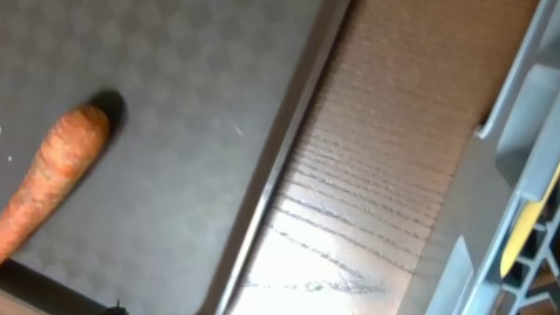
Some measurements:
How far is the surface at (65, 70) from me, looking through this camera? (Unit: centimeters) approx. 30.5 cm
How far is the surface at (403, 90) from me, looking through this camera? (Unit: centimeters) approx. 25.9 cm
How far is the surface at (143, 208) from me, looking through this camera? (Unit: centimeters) approx. 31.0 cm
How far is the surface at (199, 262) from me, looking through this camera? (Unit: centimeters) approx. 30.7 cm
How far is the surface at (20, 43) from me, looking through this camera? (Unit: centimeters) approx. 30.9 cm
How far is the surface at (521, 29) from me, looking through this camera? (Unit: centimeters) approx. 23.8 cm
